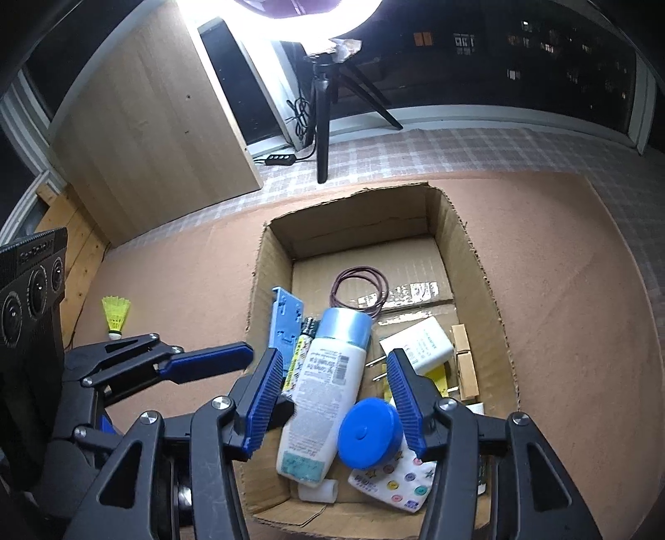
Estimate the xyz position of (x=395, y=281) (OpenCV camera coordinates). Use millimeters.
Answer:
(56, -7, 232)

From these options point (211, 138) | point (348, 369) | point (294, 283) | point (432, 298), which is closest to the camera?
point (348, 369)

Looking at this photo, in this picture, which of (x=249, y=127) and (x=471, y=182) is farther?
(x=249, y=127)

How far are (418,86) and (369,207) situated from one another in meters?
0.34

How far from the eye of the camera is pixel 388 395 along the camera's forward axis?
7.17 inches

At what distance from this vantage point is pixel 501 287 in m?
0.20

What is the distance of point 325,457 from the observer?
5.94 inches

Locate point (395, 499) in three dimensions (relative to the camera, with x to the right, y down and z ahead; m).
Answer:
(0.040, 0.135, 0.119)

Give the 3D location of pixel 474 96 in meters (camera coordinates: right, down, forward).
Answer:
(0.267, -0.366, 0.329)

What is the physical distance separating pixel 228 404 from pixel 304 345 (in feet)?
0.43

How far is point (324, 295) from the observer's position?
9.72 inches

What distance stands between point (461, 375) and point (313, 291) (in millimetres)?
156

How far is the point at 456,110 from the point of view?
353 mm

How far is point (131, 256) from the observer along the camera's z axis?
0.47m

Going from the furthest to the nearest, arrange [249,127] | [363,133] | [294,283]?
[249,127]
[363,133]
[294,283]

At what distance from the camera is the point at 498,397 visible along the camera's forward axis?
0.13m

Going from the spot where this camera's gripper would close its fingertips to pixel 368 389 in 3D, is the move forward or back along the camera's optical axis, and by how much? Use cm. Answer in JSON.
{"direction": "forward", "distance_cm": 6.1}

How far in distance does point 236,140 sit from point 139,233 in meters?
0.39

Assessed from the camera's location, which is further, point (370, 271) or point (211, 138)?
point (211, 138)

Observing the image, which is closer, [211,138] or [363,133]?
[211,138]

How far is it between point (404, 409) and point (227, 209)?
16.66 inches

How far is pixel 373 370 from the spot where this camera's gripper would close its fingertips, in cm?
8.0

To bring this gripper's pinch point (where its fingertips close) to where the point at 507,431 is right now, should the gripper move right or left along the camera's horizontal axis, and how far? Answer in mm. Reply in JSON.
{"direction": "right", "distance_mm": 55}

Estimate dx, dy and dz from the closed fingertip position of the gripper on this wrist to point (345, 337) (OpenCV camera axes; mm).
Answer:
(8, 0, 63)

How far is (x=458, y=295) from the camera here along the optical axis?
19.6 cm

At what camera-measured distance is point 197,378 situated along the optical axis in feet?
0.43

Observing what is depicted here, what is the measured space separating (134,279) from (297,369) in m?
0.44
